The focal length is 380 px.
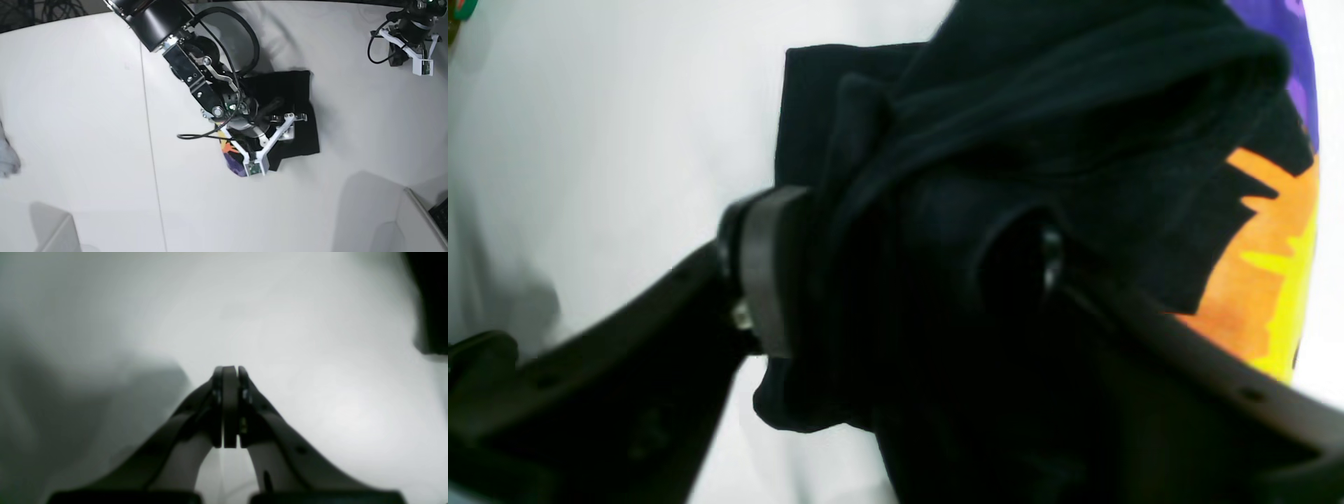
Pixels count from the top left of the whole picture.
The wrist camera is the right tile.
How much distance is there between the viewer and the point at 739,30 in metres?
0.220
